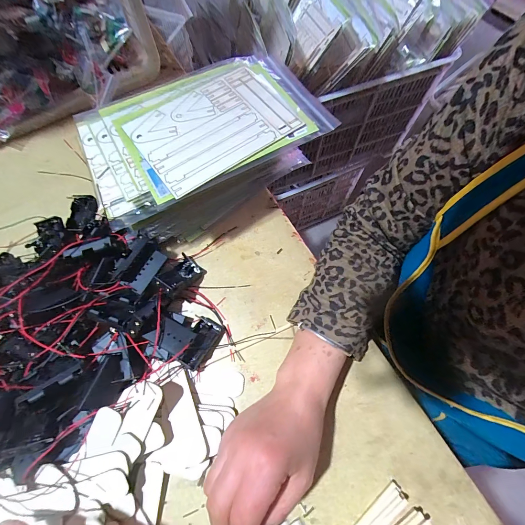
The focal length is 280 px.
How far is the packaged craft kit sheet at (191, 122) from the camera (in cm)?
34.2
